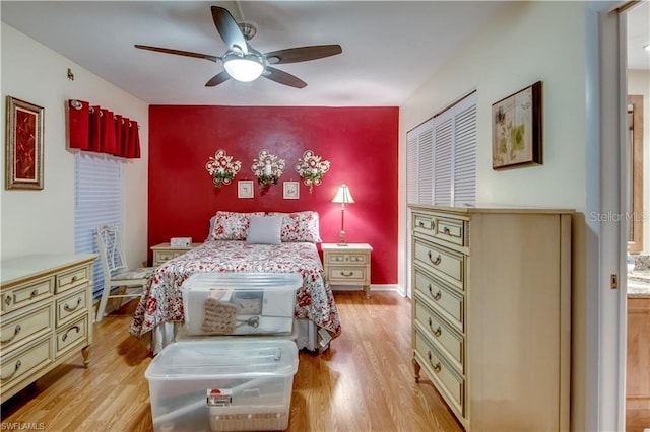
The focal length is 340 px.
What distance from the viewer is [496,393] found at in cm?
159

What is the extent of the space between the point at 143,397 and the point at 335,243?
289cm

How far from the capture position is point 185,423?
1.76m

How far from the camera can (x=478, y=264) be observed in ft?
5.06

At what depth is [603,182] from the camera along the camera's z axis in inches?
57.7

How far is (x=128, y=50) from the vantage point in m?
2.81

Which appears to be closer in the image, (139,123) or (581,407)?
(581,407)

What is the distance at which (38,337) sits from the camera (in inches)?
77.6

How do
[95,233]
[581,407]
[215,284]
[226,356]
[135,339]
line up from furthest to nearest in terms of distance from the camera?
[95,233]
[135,339]
[215,284]
[226,356]
[581,407]

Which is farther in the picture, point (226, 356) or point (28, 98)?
point (28, 98)

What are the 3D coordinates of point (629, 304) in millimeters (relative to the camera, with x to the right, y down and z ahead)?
(1518, 444, 1678)

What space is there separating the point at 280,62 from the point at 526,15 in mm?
1536

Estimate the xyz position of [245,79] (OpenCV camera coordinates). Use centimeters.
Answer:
(-55, -94, 232)

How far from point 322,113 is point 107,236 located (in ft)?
9.70

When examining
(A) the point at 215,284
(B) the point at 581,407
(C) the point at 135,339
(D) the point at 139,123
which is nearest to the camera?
(B) the point at 581,407

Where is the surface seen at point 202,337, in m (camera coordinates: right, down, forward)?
(-0.86, 0.85, 2.35)

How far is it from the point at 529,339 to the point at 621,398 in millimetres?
419

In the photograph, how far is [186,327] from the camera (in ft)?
7.88

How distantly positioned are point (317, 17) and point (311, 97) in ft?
6.10

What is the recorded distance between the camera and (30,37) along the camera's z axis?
259cm

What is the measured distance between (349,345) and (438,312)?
1185 mm

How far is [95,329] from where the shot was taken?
315cm
